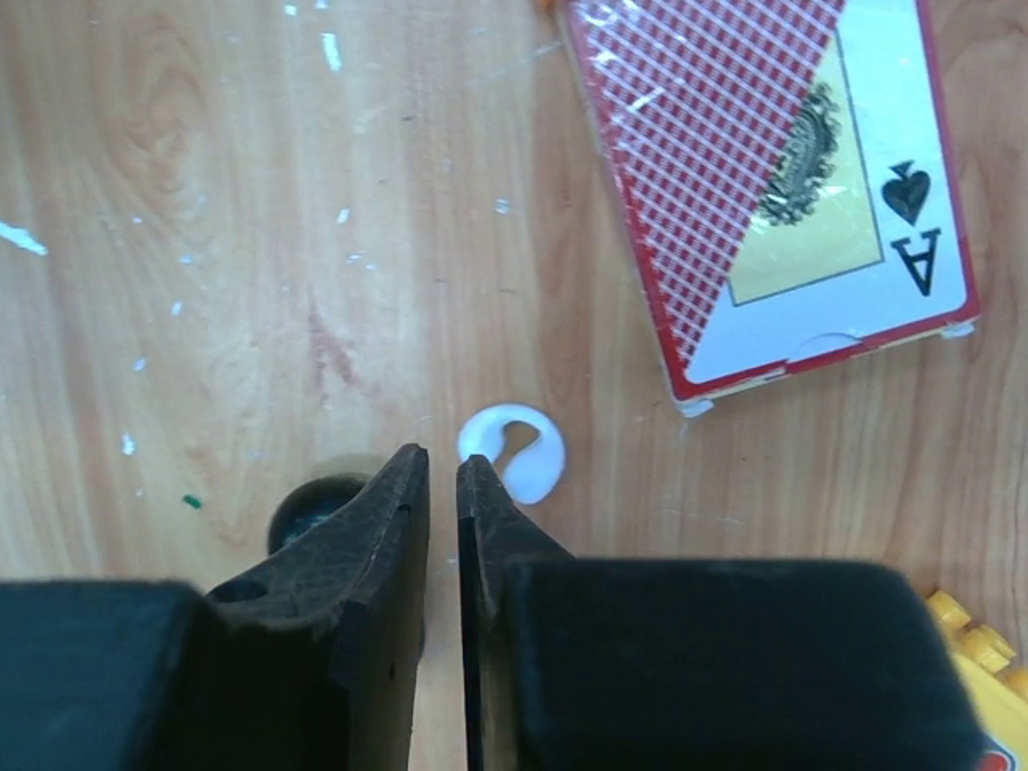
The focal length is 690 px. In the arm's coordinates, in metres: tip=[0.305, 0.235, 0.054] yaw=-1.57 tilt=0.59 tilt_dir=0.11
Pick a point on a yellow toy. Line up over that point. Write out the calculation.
Yellow toy: at (1012, 697)
Going straight down, the gripper lands at: (458, 407)
Offset right in the image ≈ 0.132 m
Offset up in the image ≈ -0.057 m
Image right, in the arm's axes = (cos(yaw), sin(yaw)) = (cos(-1.57), sin(-1.57)) = (0.001, -1.000)
Image up, in the arm's axes = (-sin(yaw), cos(yaw)) = (1.000, 0.001)
Move = offset right × image right + offset up × image up = 0.132 × (0.001, -1.000) + (-0.057) × (1.000, 0.001) = (-0.057, -0.132) m
New position = tip + move = (0.305, 0.235) + (-0.057, -0.132) = (0.248, 0.103) m
Length of the move = √((-0.057)² + (-0.132)²) = 0.144 m
Already lined up (within 0.02 m)? 0.144 ≥ 0.02, so no
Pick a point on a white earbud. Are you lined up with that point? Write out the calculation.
White earbud: at (534, 469)
Going straight down, the gripper lands at: (458, 407)
Offset right in the image ≈ 0.020 m
Offset up in the image ≈ -0.012 m
Image right, in the arm's axes = (cos(yaw), sin(yaw)) = (cos(-1.57), sin(-1.57)) = (0.001, -1.000)
Image up, in the arm's axes = (-sin(yaw), cos(yaw)) = (1.000, 0.001)
Move = offset right × image right + offset up × image up = 0.020 × (0.001, -1.000) + (-0.012) × (1.000, 0.001) = (-0.012, -0.020) m
New position = tip + move = (0.305, 0.235) + (-0.012, -0.020) = (0.293, 0.215) m
Length of the move = √((-0.012)² + (-0.020)²) = 0.023 m
Lined up (within 0.02 m)? 0.023 ≥ 0.02, so no
